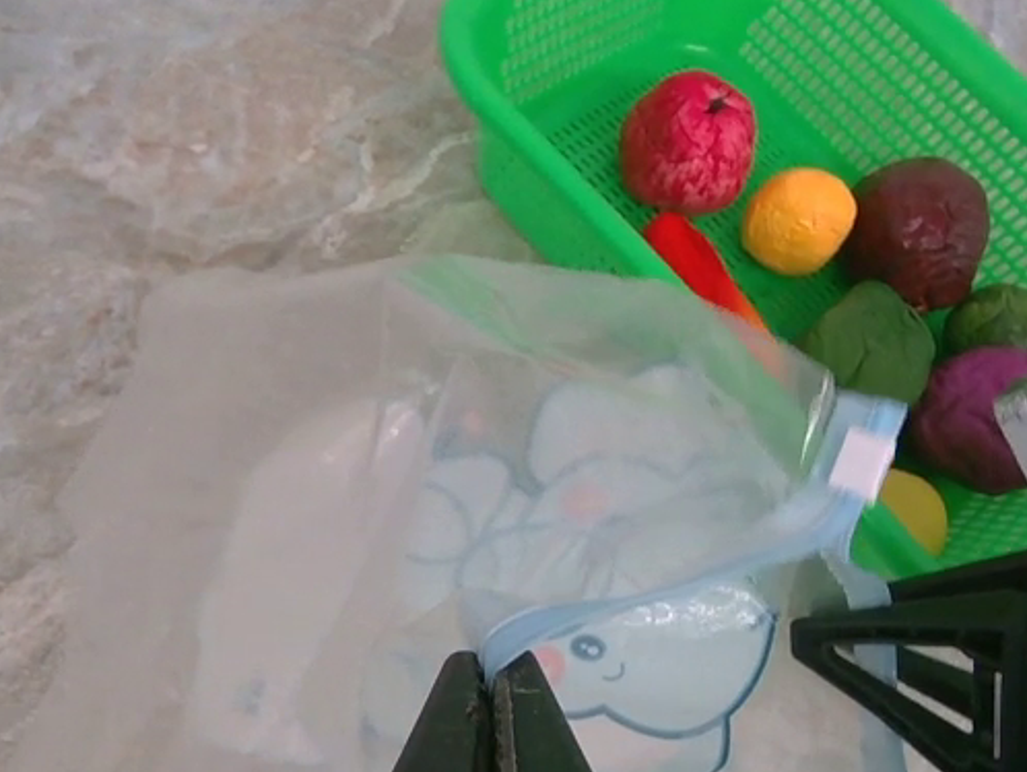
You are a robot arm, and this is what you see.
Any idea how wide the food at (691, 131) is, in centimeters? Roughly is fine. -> I'd put it at 7 cm.
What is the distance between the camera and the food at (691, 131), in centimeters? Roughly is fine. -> 40 cm.
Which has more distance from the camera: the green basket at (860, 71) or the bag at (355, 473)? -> The green basket, by depth.
